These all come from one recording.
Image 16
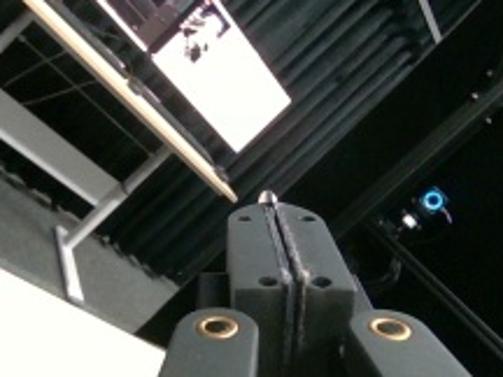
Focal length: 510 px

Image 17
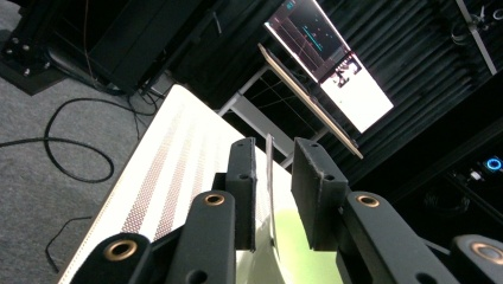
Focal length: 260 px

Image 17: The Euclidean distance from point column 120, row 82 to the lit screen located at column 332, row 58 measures 1.5 metres.
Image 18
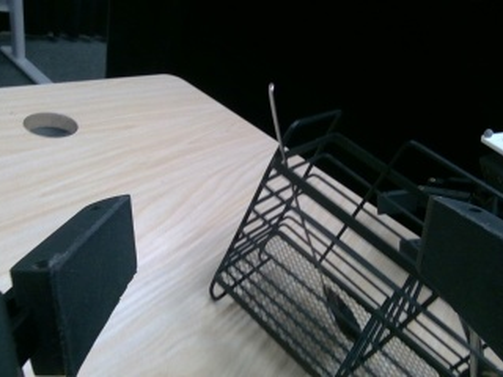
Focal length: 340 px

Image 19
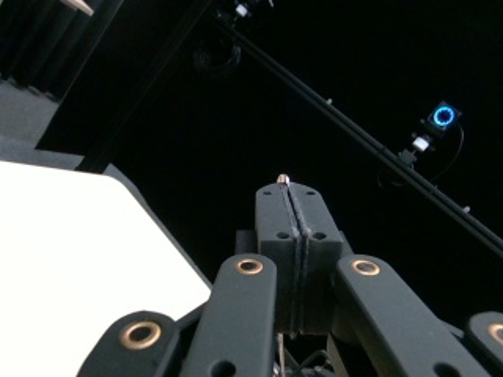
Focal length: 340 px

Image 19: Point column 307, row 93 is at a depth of 1.2 metres.
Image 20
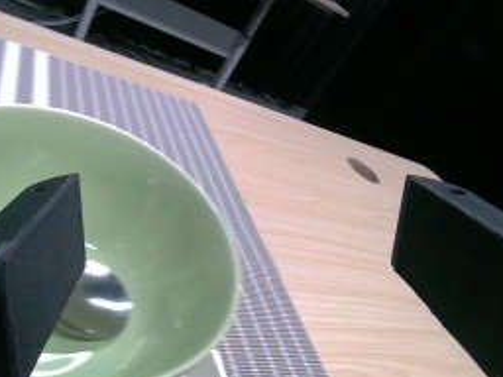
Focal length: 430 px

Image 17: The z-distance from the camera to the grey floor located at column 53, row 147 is 1.0 metres.
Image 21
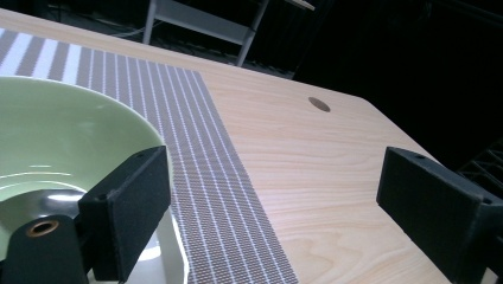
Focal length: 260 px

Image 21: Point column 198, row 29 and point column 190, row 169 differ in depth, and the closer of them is point column 190, row 169.
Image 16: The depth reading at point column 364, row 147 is 1.7 metres.
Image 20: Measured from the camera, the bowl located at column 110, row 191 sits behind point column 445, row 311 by 0.1 metres.
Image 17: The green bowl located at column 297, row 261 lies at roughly 0.2 metres from the camera.
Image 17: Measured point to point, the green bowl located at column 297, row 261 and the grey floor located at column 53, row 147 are 1.1 metres apart.
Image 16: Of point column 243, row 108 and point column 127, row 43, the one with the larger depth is point column 243, row 108.
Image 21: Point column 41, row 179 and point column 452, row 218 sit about 0.2 metres from each other.
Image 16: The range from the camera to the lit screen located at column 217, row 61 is 2.1 metres.
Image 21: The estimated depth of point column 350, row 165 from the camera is 0.4 metres.
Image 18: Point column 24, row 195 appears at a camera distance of 0.3 metres.
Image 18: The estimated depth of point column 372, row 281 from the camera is 0.3 metres.
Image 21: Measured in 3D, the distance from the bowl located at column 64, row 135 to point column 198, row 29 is 1.9 metres.
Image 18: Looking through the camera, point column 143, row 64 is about 1.5 metres away.
